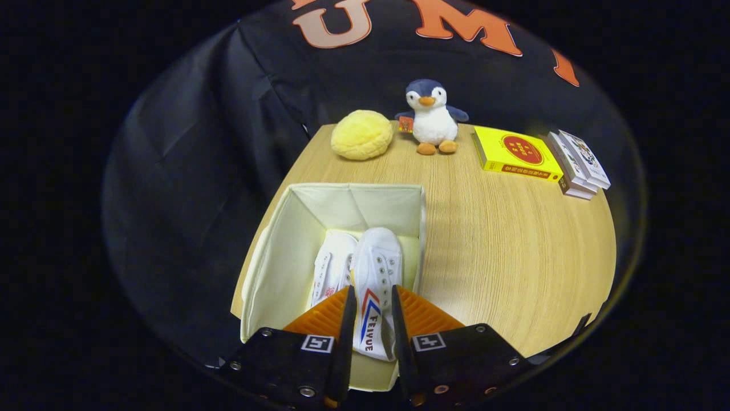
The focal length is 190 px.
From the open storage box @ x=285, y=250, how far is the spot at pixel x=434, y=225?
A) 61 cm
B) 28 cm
B
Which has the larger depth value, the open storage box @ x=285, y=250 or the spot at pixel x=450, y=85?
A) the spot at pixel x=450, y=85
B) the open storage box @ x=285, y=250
A
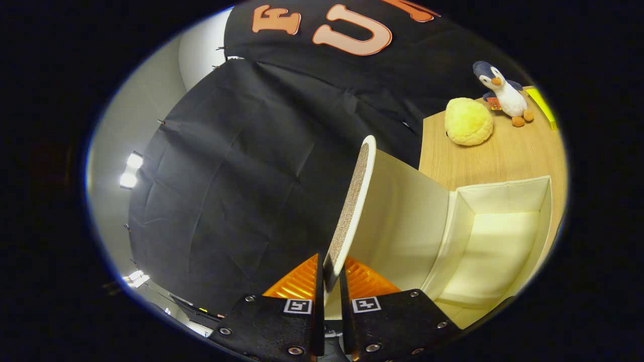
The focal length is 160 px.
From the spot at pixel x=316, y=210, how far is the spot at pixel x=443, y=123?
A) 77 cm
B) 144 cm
A
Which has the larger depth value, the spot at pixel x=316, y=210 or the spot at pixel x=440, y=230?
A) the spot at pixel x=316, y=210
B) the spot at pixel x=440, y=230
A
